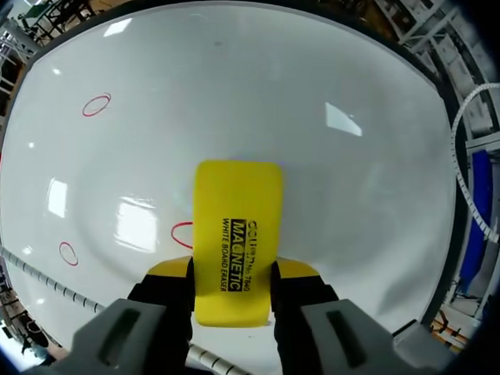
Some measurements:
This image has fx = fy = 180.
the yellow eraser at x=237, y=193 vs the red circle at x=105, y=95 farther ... the red circle
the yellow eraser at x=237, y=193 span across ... 4.4 cm
